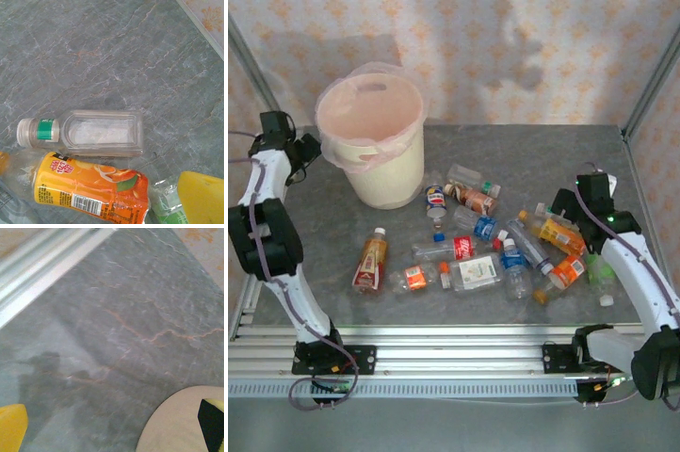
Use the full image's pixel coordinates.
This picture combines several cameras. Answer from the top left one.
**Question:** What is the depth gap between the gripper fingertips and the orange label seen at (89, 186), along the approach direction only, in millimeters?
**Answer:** Close to 73 mm.

